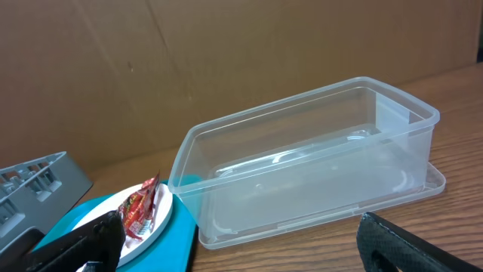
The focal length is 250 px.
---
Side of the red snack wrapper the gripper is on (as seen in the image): right
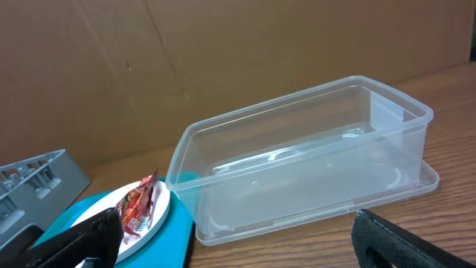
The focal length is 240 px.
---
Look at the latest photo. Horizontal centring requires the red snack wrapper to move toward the right.
